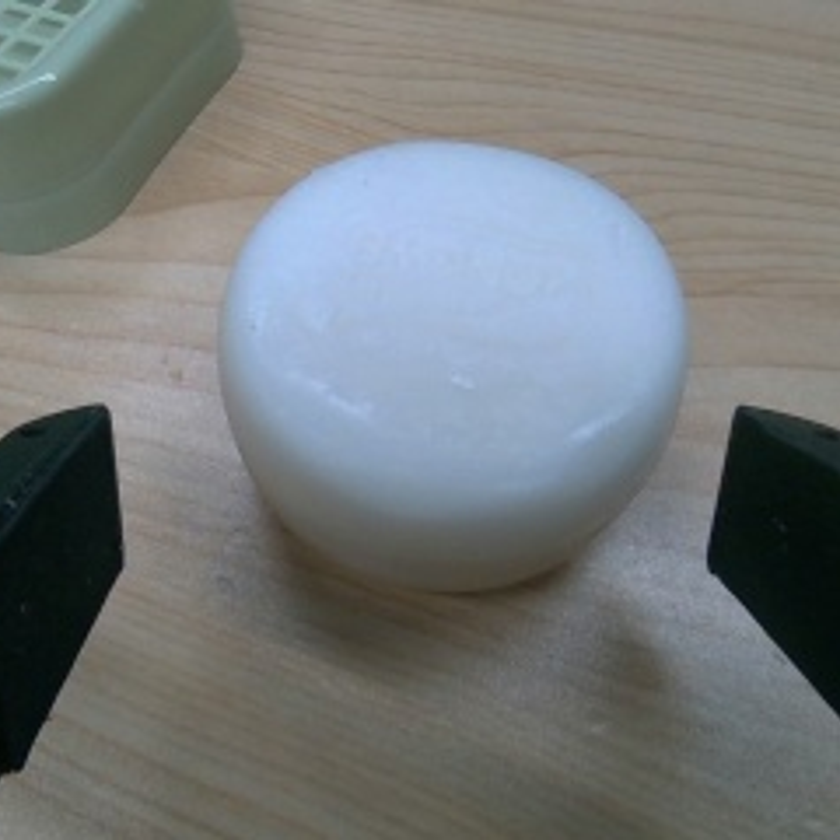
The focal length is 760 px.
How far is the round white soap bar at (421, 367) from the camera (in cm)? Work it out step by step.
Real size ≈ 6.0 cm
Endpoints: (222, 367), (684, 367)
Size in pixels = 684 - 222 = 462 px
Depth = focal length * real size / size in pixels = 760 * 6.0 / 462 = 9.9 cm
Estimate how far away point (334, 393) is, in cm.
9.4
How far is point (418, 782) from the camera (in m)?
0.107
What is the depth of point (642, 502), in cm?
12.6
